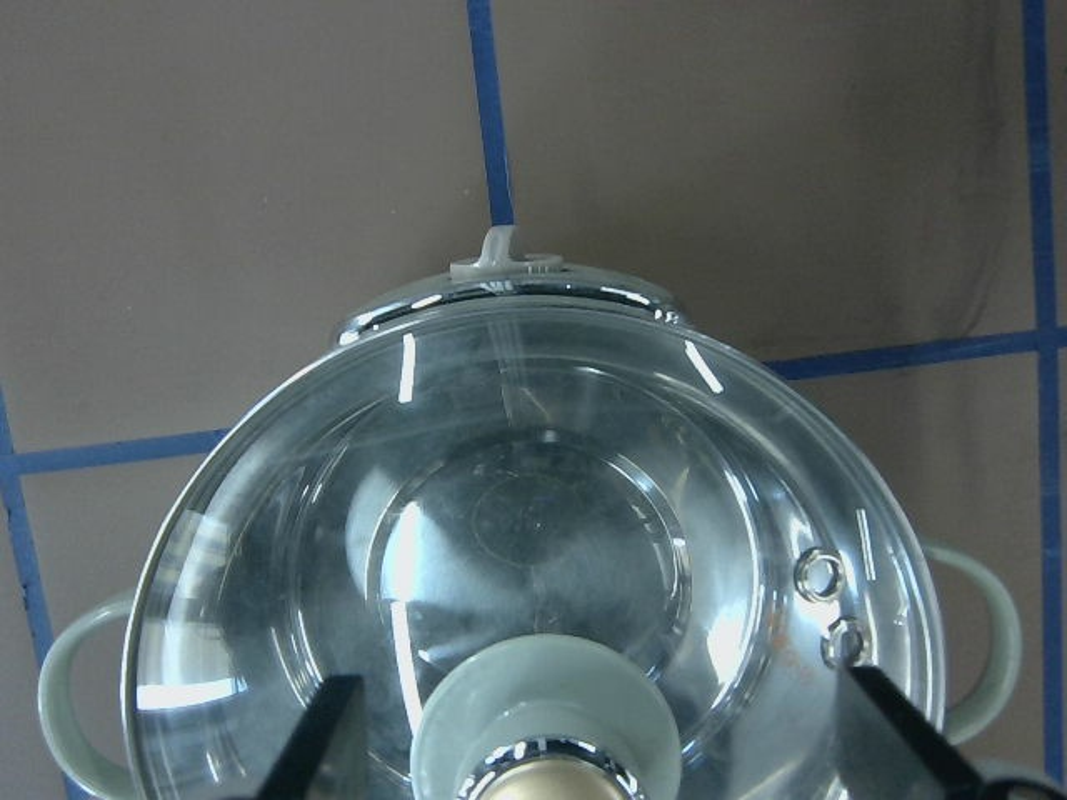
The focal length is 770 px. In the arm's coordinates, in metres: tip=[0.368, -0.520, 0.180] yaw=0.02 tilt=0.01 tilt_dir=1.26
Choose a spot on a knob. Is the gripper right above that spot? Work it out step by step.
Knob: at (551, 772)
Where the gripper would land: (571, 536)
Error right in the image ≈ -0.009 m
Error up in the image ≈ -0.023 m
Image right, in the arm's axes = (cos(yaw), sin(yaw)) = (cos(0.02), sin(0.02)) = (1.000, 0.020)
Image up, in the arm's axes = (-sin(yaw), cos(yaw)) = (-0.020, 1.000)
Move = error right * image right + error up * image up = -0.009 * (1.000, 0.020) + (-0.023) * (-0.020, 1.000) = (-0.009, -0.023) m
Target = tip + move = (0.368, -0.520) + (-0.009, -0.023) = (0.359, -0.543) m
Length of the move = sqrt((-0.009)^2 + (-0.023)^2) = 0.025 m
Lined up (within 0.02 m)? 0.025 >= 0.02, so no
